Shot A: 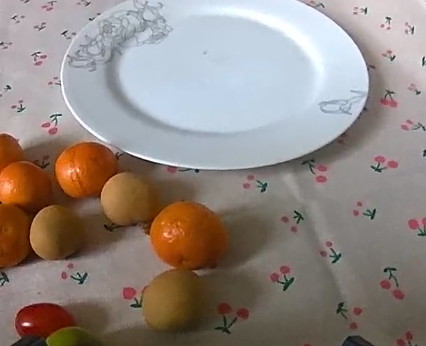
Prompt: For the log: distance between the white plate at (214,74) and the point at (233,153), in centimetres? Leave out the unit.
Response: 8.2

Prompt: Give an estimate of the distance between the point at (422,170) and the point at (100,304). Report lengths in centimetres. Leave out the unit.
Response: 20.0

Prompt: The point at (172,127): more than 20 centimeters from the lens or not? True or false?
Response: true

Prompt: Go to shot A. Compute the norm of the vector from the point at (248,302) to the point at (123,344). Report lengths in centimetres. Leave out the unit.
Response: 6.1

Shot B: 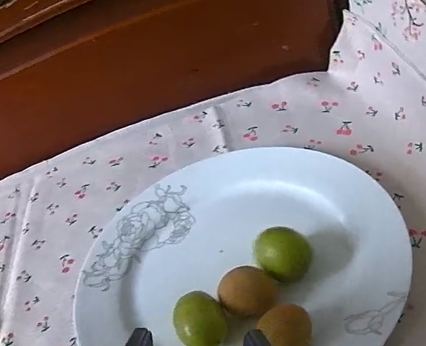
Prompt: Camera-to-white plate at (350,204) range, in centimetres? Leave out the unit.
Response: 27.1

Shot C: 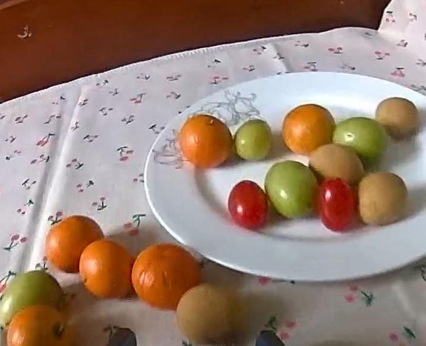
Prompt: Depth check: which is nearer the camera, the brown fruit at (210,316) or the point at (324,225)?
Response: brown fruit at (210,316)

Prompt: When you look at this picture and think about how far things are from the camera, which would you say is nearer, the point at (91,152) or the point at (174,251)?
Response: point at (174,251)

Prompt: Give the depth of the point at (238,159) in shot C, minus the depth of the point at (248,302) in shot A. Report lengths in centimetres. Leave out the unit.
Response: 8.6

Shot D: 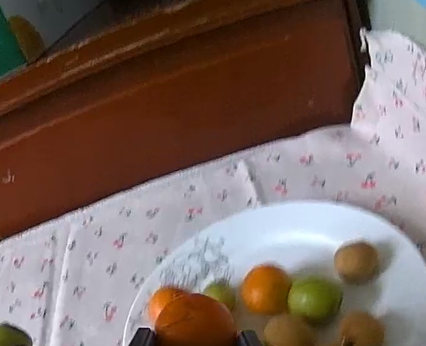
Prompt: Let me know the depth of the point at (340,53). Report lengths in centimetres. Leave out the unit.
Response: 41.1

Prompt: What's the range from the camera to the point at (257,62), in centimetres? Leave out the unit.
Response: 40.9

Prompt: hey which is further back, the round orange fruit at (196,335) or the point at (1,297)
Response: point at (1,297)

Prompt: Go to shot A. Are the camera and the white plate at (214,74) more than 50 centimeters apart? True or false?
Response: false

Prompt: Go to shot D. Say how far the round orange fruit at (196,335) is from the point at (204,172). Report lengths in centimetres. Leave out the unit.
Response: 32.2

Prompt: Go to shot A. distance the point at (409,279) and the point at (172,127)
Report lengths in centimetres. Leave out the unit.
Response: 15.9

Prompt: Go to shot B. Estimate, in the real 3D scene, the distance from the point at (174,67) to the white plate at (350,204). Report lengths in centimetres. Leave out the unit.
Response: 21.8

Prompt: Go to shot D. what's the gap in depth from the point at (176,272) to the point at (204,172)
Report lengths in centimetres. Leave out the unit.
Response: 11.3

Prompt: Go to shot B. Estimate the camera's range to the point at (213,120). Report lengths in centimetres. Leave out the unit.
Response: 40.3

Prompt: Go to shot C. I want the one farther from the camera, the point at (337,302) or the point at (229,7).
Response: point at (229,7)

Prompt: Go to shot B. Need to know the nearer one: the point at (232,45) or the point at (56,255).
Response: point at (56,255)

